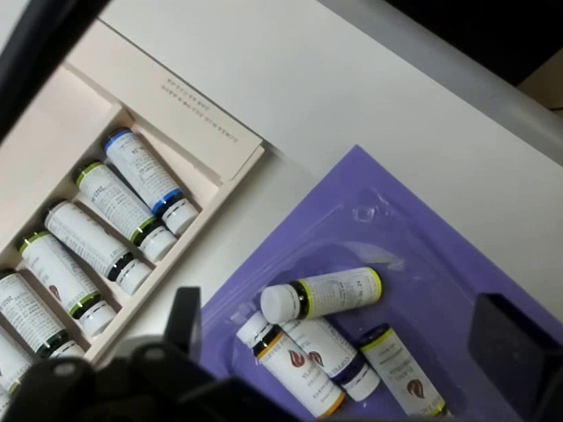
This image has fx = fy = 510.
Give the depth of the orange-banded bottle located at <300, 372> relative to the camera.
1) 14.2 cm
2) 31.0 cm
2
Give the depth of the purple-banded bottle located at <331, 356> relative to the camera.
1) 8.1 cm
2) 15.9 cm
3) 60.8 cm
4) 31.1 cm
4
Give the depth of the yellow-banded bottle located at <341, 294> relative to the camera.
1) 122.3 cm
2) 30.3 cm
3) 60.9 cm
2
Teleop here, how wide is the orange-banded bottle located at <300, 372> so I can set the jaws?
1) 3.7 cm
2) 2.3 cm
2
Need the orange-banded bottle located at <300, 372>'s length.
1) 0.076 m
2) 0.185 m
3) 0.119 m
1
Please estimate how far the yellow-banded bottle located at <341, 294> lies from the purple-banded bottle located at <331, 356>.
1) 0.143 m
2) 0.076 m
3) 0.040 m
3
